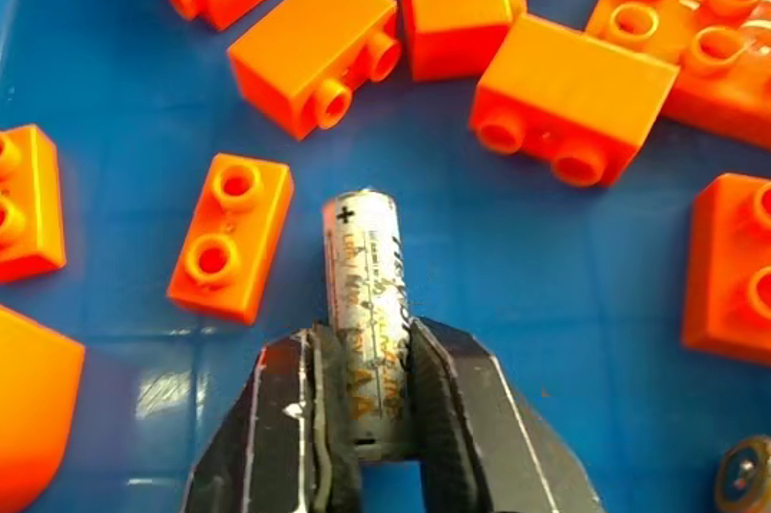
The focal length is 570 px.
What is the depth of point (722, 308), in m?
0.09
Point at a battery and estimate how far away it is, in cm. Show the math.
Location: (366, 297)
Edge pixels: (354, 192), (385, 461)
Apparent span = sqrt((385 - 354)^2 + (461 - 192)^2) = 271 px
Actual span ≈ 4.4 cm
Distance = focal length * actual span / apparent span = 570 * 4.4 / 271 = 9.3 cm
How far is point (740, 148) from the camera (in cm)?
11.2
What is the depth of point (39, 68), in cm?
13.9
